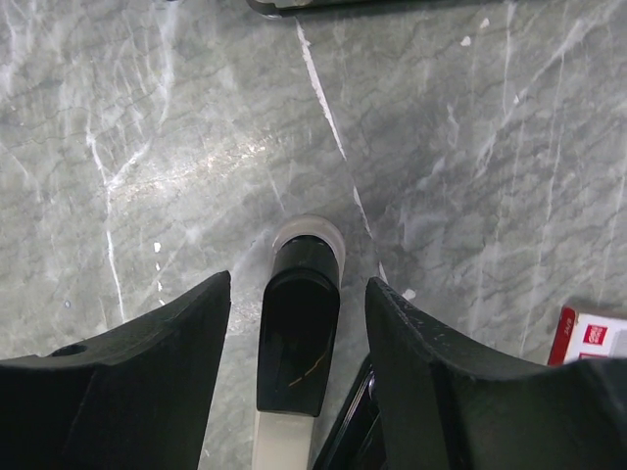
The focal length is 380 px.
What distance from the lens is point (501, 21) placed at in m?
0.169

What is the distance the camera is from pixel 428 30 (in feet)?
0.556

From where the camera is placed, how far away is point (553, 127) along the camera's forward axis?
0.178 metres

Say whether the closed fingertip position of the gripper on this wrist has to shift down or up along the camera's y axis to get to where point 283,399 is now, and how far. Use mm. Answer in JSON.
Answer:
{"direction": "down", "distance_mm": 45}

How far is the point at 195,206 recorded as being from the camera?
0.185 m

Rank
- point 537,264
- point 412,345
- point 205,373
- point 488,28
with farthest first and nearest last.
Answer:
point 537,264 → point 488,28 → point 205,373 → point 412,345

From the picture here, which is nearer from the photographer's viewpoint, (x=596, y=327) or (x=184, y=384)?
(x=184, y=384)

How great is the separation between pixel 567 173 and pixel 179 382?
191 millimetres

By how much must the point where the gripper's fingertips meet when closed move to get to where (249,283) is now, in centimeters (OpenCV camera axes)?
(-2.6, 0.5, 4.4)

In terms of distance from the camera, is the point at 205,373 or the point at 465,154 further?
the point at 465,154

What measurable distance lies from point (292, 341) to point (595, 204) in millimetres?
163

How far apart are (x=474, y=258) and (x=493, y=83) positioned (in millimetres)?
83

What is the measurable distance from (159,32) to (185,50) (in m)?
0.014

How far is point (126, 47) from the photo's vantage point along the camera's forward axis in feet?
0.558

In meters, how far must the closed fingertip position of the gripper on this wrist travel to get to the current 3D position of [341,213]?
0.051

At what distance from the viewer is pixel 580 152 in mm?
181

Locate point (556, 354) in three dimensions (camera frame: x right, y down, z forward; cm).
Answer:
(12.7, 6.1, 19.7)

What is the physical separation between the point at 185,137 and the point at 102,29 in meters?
0.058

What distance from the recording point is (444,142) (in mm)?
179

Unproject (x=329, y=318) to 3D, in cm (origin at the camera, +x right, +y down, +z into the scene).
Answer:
(0.6, 2.8, 13.2)

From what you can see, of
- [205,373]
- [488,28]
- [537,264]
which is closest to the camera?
[205,373]

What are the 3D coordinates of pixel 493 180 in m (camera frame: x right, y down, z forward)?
(0.087, -0.027, 0.183)

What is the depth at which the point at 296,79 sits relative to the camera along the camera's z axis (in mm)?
173

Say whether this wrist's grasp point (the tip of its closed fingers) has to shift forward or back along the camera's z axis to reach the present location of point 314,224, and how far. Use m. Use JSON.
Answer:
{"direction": "forward", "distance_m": 0.030}

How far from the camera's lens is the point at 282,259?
0.454 ft
